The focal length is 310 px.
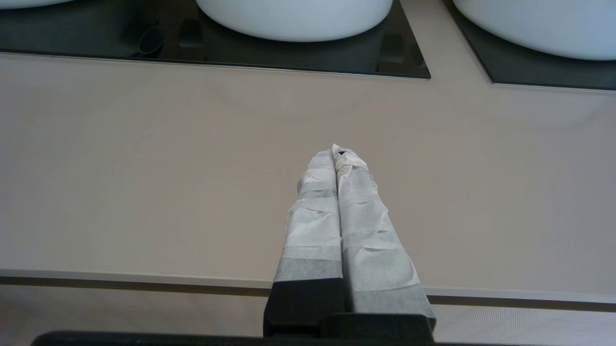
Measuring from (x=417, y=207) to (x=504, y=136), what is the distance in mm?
143

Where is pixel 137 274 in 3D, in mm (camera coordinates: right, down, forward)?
(-117, 68, 208)

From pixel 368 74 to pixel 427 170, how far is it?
151 mm

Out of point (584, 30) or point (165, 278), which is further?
point (584, 30)

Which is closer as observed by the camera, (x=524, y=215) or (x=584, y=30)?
(x=524, y=215)

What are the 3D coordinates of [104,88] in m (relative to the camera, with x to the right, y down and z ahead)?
(-0.222, -0.093, 0.331)

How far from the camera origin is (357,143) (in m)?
0.30

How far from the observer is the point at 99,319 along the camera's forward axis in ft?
0.74

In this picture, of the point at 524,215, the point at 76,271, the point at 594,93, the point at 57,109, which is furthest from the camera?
the point at 594,93

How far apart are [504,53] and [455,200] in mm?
277

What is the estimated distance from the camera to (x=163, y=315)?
0.22 metres

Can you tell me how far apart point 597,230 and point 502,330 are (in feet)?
0.39

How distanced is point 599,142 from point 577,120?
1.33 inches

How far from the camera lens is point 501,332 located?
22.5 centimetres

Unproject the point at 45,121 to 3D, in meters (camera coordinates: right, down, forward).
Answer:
(-0.256, -0.051, 0.296)

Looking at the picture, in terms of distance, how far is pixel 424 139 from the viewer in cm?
30.6

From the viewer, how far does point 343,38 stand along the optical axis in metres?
0.42

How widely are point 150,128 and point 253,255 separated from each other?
171 mm

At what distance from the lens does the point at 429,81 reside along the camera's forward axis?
14.48 inches

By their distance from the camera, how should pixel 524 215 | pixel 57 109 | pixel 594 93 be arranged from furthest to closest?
pixel 594 93
pixel 57 109
pixel 524 215

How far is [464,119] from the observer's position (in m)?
0.33

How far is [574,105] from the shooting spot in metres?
0.35

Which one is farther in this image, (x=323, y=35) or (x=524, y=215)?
(x=323, y=35)
